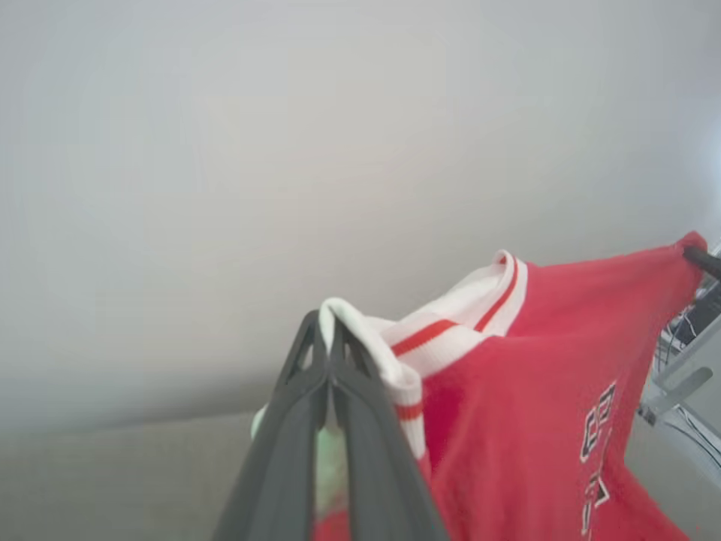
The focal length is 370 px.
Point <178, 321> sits 36 cm from the camera.
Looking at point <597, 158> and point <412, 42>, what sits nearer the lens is point <412, 42>.
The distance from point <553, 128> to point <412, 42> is 24 cm.
